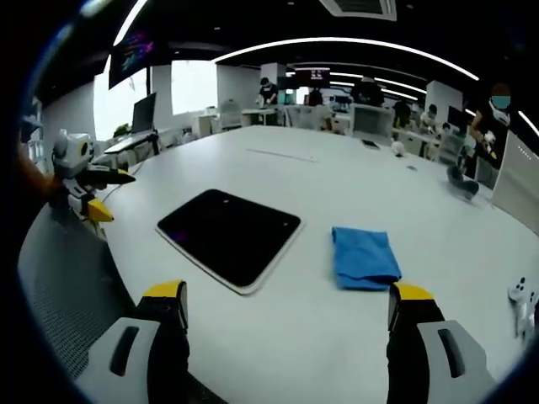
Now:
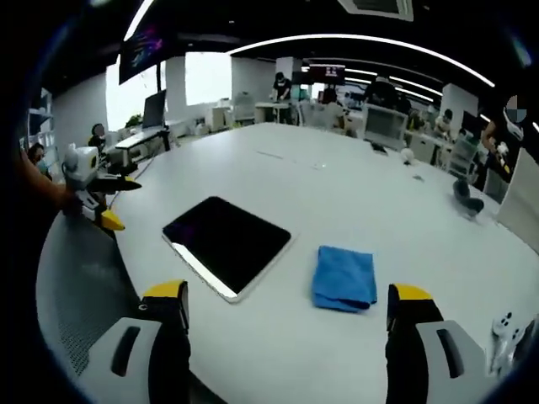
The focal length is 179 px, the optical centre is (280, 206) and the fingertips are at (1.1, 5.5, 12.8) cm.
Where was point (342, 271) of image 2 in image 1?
[360, 249]
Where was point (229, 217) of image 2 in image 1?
[230, 207]
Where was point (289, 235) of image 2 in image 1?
[298, 220]
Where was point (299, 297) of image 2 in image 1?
[320, 280]
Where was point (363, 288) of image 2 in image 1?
[386, 263]
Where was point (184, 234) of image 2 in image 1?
[182, 227]
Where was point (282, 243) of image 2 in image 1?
[292, 229]
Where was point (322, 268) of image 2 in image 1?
[340, 248]
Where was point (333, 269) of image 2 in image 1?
[351, 249]
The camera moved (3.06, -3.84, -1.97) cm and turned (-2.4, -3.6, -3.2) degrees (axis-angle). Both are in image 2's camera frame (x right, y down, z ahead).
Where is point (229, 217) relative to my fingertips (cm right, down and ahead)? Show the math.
Match in image 1: (230, 207)
Lens distortion: small
Without the rotation = (230, 207) rotated by (2.4, 3.6, 3.2) degrees = (242, 197)
Parallax in y = 197 - 217 = -20 px
Pixels from centre = 197 - 206 = -9 px
Depth = (focal length · move down - pixels from centre · move ahead) / parallax = (179 · (-3.84) - (-9) · (-1.97)) / (-20) = (-687.36 - 17.73) / (-20) = -705.09 / (-20) = 35.3 cm
Right of the camera ≈ -10.4 cm
Down from the camera ≈ 2.3 cm
From the fingertips = (right, down, depth) - fingertips = (-10.4, 2.3, 35.3) - (1.1, 5.5, 12.8) = (-11.5, -3.2, 22.5) cm
Would the fingertips close on that exact spot? no
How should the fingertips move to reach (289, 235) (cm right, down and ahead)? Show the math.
Match in image 1: (298, 220)
Lens distortion: small
Without the rotation = (298, 220) rotated by (2.4, 3.6, 3.2) degrees = (309, 214)
Parallax in y = 214 - 235 = -21 px
Pixels from centre = 214 - 206 = 8 px
Depth = (focal length · move down - pixels from centre · move ahead) / parallax = (179 · (-3.84) - 8 · (-1.97)) / (-21) = (-687.36 - (-15.76)) / (-21) = -671.6 / (-21) = 32.0 cm
Right of the camera = (x - centre x) · depth / focal length = (289 - 280) · 32.0 / 179 = 1.6 cm
Down from the camera = (y - centre y) · depth / focal length = (235 - 206) · 32.0 / 179 = 5.2 cm
From the fingertips = (right, down, depth) - fingertips = (1.6, 5.2, 32.0) - (1.1, 5.5, 12.8) = (0.5, -0.3, 19.2) cm
Would the fingertips close on that exact spot? no
